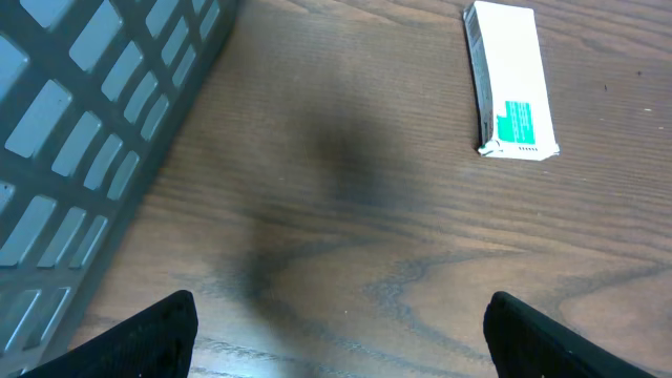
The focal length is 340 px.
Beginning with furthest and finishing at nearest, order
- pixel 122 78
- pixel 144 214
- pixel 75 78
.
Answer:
pixel 144 214 → pixel 122 78 → pixel 75 78

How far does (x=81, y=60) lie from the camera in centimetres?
12.0

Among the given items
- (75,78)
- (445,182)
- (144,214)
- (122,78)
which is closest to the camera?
(75,78)

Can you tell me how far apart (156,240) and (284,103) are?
0.126 meters

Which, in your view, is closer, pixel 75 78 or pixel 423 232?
pixel 75 78

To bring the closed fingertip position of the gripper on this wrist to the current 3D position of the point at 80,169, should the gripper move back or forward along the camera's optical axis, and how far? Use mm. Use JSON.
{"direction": "forward", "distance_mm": 44}

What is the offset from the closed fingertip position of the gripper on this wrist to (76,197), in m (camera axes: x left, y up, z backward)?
(0.110, 0.030, -0.047)

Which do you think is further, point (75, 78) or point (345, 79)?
point (345, 79)

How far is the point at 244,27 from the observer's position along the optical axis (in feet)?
0.864

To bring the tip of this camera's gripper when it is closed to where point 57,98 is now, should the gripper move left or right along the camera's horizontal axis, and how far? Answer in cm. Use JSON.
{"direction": "left", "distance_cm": 9.6}

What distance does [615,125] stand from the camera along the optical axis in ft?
0.900

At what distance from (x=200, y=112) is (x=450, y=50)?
0.202m

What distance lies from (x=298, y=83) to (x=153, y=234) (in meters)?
0.144

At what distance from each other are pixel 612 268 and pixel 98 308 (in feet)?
1.115

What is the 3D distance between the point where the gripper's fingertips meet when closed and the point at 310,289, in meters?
0.126

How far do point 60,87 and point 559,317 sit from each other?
0.294 m

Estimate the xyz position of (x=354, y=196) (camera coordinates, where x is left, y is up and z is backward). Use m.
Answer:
(-0.011, -0.005, -0.235)

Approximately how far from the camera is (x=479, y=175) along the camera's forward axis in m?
0.250

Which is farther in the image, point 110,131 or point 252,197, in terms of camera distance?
point 252,197

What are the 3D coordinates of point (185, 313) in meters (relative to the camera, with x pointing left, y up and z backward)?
(0.041, -0.033, -0.091)

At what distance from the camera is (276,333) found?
0.678ft

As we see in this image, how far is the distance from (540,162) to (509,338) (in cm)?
21.7

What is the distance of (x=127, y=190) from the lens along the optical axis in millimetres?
182

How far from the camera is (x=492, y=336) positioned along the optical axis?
0.091 meters

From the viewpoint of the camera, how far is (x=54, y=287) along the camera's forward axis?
150 millimetres

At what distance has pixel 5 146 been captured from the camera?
104 millimetres

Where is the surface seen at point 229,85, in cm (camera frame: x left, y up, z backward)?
(8.0, 7.6, -24.8)
